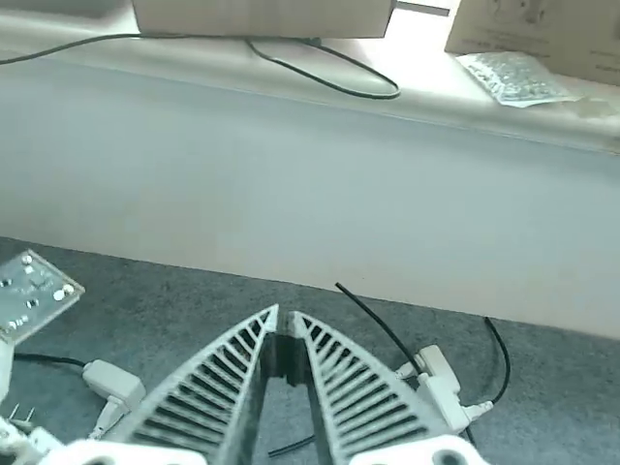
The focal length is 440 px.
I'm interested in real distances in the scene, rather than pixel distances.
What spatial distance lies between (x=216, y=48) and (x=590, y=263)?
0.397m

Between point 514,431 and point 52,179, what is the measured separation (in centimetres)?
51.5

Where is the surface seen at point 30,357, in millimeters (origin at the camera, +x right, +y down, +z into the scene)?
(-275, 117, 412)

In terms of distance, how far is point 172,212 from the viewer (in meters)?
0.455

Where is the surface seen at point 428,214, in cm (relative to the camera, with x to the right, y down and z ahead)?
(10.2, -1.8, 41.5)

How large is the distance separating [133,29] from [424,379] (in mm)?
374

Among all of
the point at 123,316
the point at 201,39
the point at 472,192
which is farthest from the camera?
the point at 123,316

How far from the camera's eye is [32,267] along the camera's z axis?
212mm

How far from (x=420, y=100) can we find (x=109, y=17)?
23.7cm

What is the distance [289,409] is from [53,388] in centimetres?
21.4

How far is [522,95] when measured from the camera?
29.7cm

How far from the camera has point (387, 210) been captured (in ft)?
1.371

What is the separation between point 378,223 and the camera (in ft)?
1.412

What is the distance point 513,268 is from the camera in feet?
1.480

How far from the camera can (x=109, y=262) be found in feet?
1.669

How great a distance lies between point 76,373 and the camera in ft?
1.340

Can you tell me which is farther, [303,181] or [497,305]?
[497,305]

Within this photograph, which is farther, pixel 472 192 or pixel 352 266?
pixel 352 266

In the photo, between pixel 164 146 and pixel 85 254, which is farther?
pixel 85 254

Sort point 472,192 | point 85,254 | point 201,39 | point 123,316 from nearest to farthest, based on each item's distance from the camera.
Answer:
point 201,39, point 472,192, point 123,316, point 85,254

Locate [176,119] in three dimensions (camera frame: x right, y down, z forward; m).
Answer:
(-0.124, -0.098, 0.375)

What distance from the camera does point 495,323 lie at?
502mm

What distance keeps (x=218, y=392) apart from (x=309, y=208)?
0.337 meters
